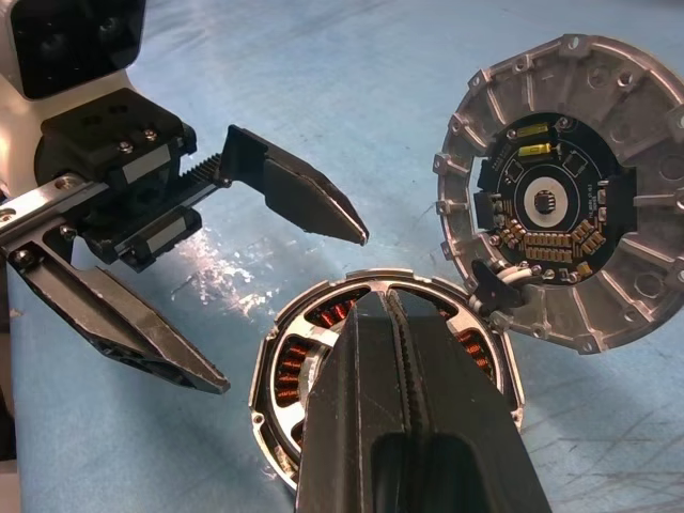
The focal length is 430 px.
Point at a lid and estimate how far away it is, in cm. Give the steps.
Location: (566, 250)
Opposite edges: (558, 39), (558, 343)
Size in the image = 343 - 39 = 304 px
Physical size ~ 8.8 cm
Distance from the camera = focal length * physical size / size in the image = 430 * 8.8 / 304 = 12.4 cm
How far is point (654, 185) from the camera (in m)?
0.100
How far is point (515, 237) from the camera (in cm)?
14.6
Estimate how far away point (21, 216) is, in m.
0.131
